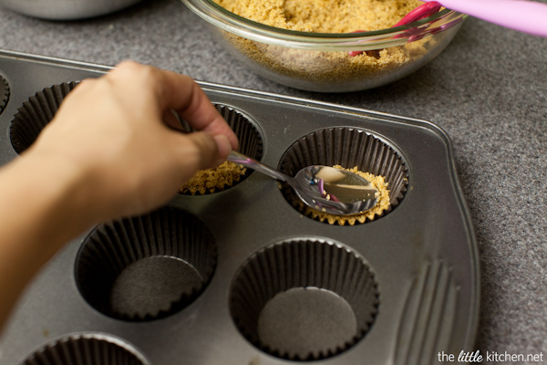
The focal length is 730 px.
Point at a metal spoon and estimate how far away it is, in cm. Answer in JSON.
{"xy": [323, 186], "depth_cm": 37.4}
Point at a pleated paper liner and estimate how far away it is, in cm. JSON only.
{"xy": [304, 298], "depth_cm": 35.5}
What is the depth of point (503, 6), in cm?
32.7
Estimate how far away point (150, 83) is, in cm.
29.2
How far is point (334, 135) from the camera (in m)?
0.387
